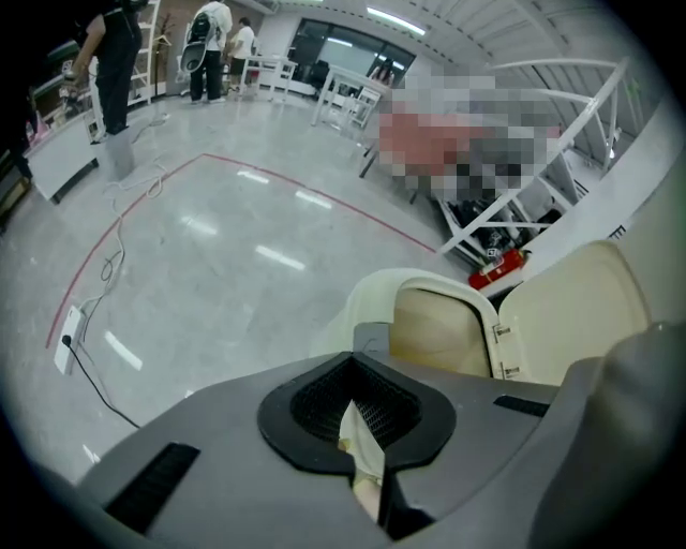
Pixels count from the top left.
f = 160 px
(1) Check: the spot at (309,149) nearer than 680 millimetres to camera?
Solution: No.
(2) From the camera, how far is the spot at (312,339) (millimetres)? Answer in a sentence.
Solution: In camera coordinates, the spot at (312,339) has a depth of 460 millimetres.
(3) Distance of the spot at (447,212) from the lens (millimetres)? Answer in a sentence.
Solution: The photo places the spot at (447,212) at a depth of 1077 millimetres.
